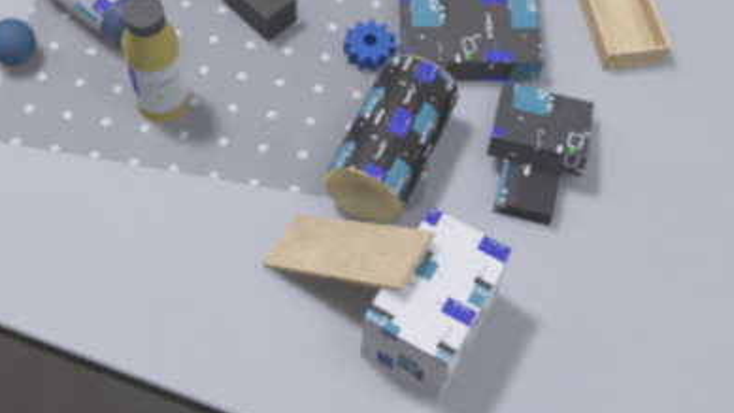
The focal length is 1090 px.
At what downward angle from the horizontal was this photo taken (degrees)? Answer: roughly 62 degrees
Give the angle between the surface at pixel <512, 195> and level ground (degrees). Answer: roughly 1 degree
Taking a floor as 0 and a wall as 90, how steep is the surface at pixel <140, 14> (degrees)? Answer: roughly 1 degree
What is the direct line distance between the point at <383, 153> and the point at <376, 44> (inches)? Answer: roughly 5.7 inches
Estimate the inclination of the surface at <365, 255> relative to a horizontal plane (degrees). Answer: roughly 38 degrees
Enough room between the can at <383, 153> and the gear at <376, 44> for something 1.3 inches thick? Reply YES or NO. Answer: NO
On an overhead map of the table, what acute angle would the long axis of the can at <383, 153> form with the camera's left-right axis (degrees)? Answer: roughly 66 degrees
